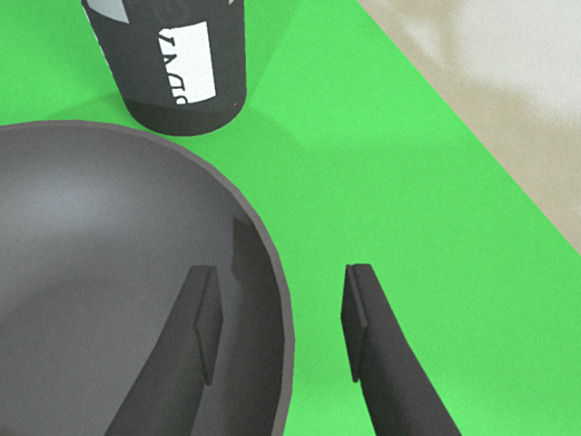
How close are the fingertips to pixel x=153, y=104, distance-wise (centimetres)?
Distance is 11.1 centimetres.
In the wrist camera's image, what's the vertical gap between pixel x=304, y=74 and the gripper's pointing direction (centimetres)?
Should be 3.9 centimetres up.
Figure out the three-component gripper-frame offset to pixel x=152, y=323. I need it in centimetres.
Move the gripper 5.1 centimetres to the left, 3.3 centimetres down and 2.1 centimetres forward.
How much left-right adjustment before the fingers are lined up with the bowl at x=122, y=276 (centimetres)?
6.6 centimetres to the left.
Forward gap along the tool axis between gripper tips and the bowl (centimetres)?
Roughly 3.6 centimetres ahead of the tips.
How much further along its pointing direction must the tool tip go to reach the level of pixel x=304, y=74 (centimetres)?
Pixel x=304, y=74: 15.3 centimetres.
